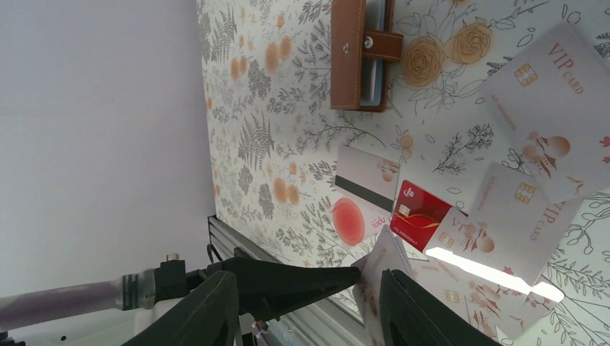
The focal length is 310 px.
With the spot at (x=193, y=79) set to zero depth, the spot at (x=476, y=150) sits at -55.1 centimeters.
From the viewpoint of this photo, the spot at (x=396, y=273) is 8.7 centimeters away.
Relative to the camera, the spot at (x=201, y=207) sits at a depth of 82.8 centimeters.
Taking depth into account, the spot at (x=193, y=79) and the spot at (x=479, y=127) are 71.8 centimeters apart.
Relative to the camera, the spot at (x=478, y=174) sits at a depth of 22.1 centimeters.
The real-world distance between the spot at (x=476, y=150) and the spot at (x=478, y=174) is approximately 1.7 centimeters.
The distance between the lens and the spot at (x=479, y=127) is 21.7 centimeters.
